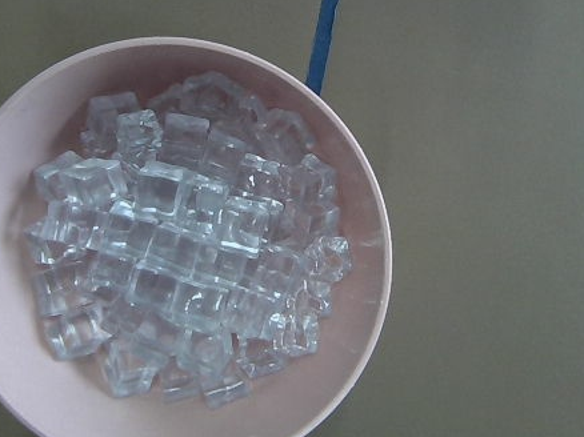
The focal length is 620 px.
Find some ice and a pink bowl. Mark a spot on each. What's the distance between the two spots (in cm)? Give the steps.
Ice: at (186, 133), depth ≈ 32.3 cm
Pink bowl: at (58, 400), depth ≈ 30.6 cm
Difference in the image plane ≈ 14.6 cm
Depth difference = 32.3 − 30.6 = 1.7 cm
Total distance = √(difference in the image plane² + depth difference²) = √(14.6² + 1.7²) = 14.7 cm
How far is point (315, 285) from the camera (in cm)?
33.0
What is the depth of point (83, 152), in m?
0.333
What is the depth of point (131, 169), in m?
0.317
